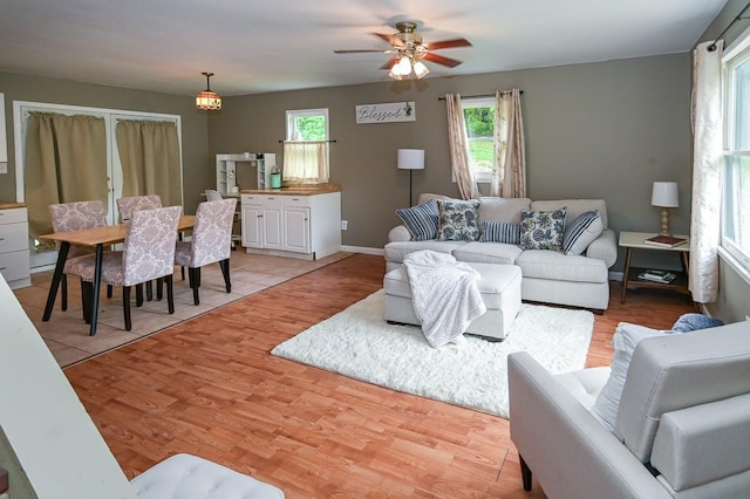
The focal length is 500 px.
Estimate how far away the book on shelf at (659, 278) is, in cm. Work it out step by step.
Edge pixels: (638, 274), (675, 279)
True size ~ 34.8 cm
Size in pixels = sqrt((675 - 638)**2 + (279 - 274)**2) = 37 px
Distance = focal length * true size / size in pixels = 500 * 34.8 / 37 = 470.3 cm
